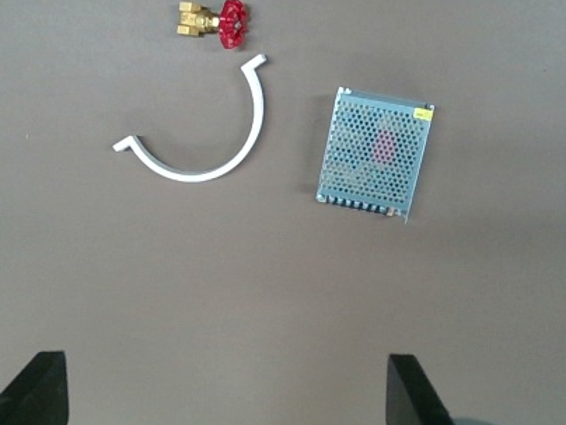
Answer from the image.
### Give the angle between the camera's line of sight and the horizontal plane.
75°.

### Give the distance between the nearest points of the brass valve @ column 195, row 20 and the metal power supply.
0.144 metres.

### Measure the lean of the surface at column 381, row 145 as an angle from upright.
86°.

